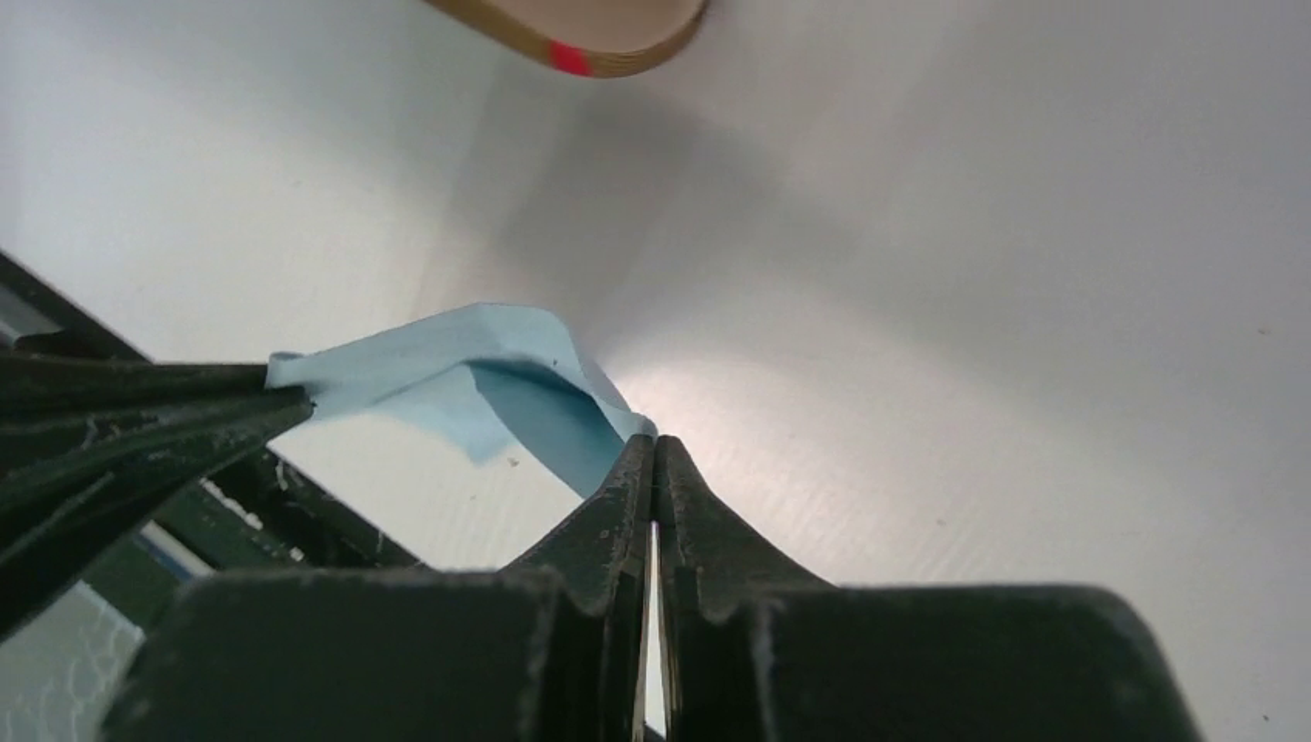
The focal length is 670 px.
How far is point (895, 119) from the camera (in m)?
0.186
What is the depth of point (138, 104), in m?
0.289
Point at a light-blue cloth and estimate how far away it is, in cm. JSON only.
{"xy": [480, 371], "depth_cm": 15.6}
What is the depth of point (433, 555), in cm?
28.4
